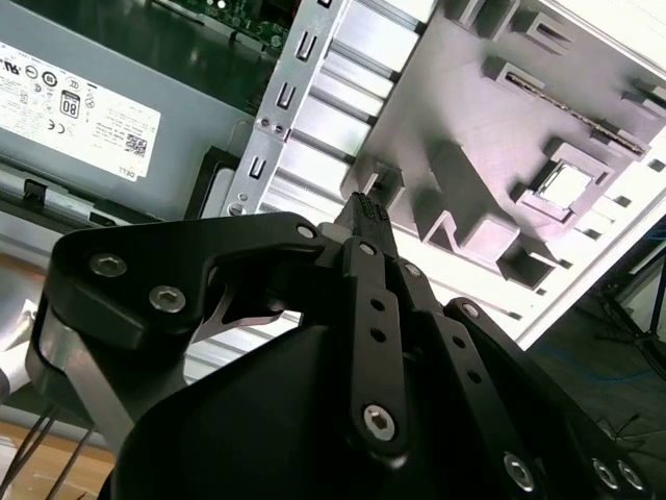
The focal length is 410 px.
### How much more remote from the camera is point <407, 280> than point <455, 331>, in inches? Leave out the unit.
0.9

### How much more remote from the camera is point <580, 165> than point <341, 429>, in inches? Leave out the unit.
11.4

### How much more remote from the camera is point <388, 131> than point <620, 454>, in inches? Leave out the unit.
10.6

